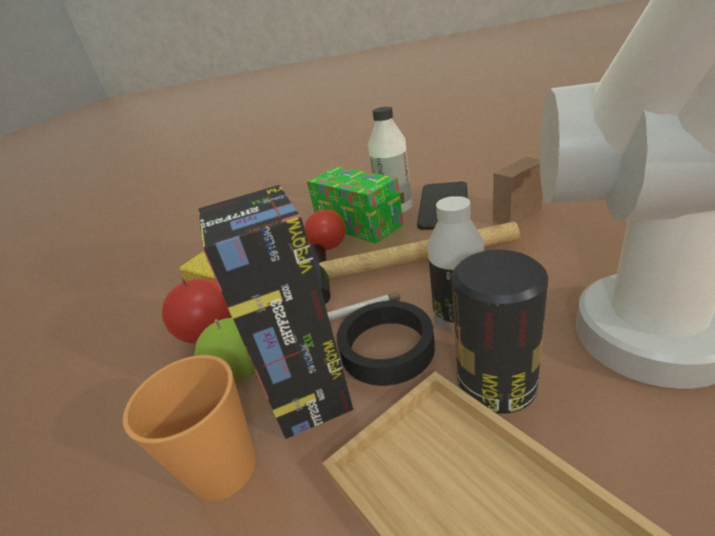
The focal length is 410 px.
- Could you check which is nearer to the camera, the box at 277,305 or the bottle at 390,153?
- The box
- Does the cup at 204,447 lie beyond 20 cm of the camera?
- Yes
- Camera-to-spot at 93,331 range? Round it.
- 54 cm
